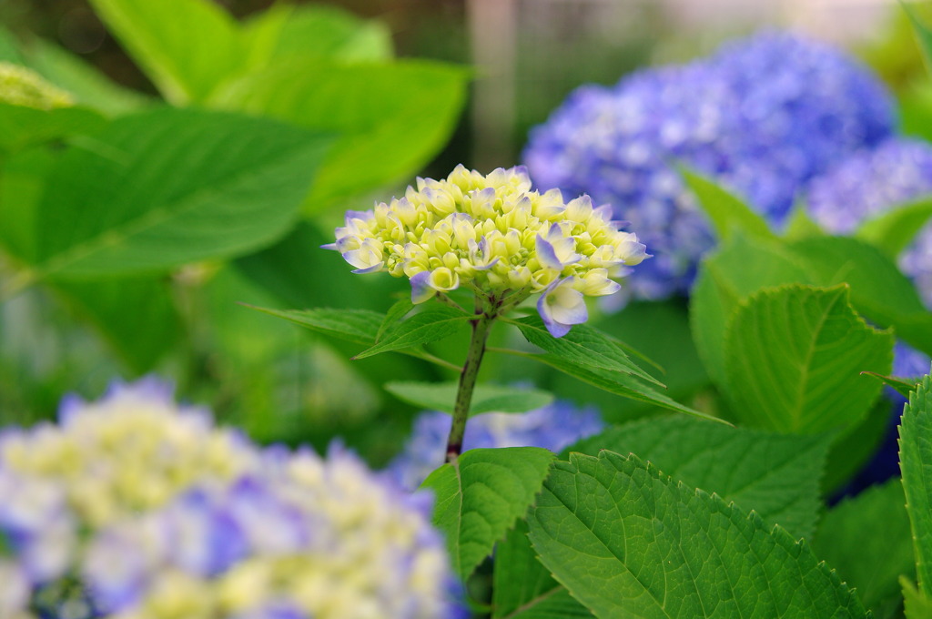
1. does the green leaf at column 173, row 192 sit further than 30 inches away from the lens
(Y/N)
N.
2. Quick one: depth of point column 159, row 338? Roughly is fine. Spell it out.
Twenty-two inches.
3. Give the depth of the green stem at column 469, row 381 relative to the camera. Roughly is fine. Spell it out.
Thirteen inches.
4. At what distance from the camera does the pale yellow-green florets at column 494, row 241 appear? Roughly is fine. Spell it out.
Twelve inches.
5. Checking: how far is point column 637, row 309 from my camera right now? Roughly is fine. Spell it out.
Twenty-two inches.
